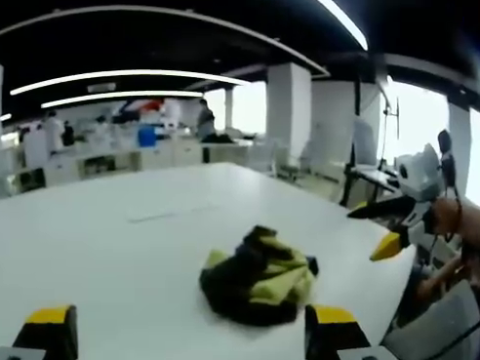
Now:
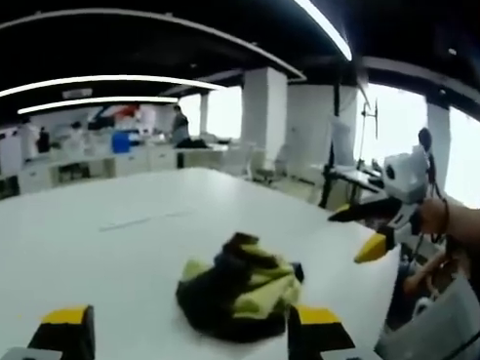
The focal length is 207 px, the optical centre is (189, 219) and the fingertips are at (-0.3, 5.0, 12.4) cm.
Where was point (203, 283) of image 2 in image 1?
[224, 271]
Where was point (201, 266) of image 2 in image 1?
[223, 256]
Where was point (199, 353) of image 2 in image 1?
[218, 336]
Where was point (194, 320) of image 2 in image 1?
[215, 305]
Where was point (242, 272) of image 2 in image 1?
[259, 262]
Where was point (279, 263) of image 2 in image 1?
[294, 256]
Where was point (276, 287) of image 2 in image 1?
[290, 277]
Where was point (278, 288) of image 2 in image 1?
[292, 278]
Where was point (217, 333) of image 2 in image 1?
[235, 317]
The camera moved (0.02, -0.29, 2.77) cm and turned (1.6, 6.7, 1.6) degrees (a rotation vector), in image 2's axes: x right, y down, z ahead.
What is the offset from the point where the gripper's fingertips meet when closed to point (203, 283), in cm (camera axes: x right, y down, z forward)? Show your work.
Same point in image 1: (224, 271)
Lens distortion: small
Corrected for the turn = (224, 271) rotated by (-1.6, -6.7, -1.6) degrees = (201, 276)
Parallax in y = 276 − 283 = -7 px, too small to triangulate
Depth ≈ 25.5 cm
Right of the camera ≈ 1.9 cm
Down from the camera ≈ 8.1 cm
Offset = (right, down, depth) − fingertips = (1.9, 8.1, 25.5) − (-0.3, 5.0, 12.4) = (2.2, 3.1, 13.1) cm
Between the fingers? no
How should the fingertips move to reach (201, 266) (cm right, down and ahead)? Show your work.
Same point in image 1: (223, 256)
Lens distortion: small
Corrected for the turn = (223, 256) rotated by (-1.6, -6.7, -1.6) degrees = (200, 261)
Parallax in y = 261 − 266 = -5 px, too small to triangulate
Depth ≈ 35.1 cm
Right of the camera = (x − centre x) × depth ÷ focal length = (201 − 189) × 35.1 ÷ 207 = 2.0 cm
Down from the camera = (y − centre y) × depth ÷ focal length = (266 − 219) × 35.1 ÷ 207 = 8.0 cm
Offset = (right, down, depth) − fingertips = (2.0, 8.0, 35.1) − (-0.3, 5.0, 12.4) = (2.3, 3.0, 22.7) cm
Between the fingers? no
